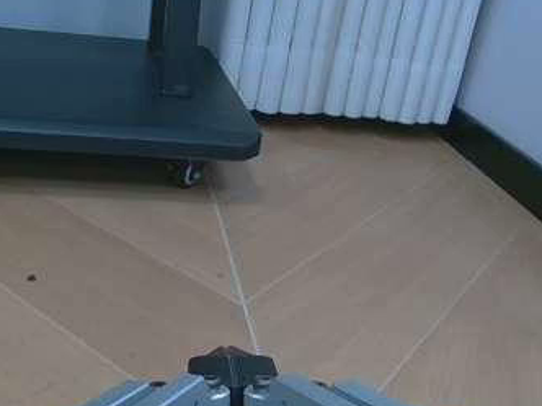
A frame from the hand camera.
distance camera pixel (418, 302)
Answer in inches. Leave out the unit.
25.0
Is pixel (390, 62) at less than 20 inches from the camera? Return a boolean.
False
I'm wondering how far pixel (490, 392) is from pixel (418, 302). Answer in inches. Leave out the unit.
4.8
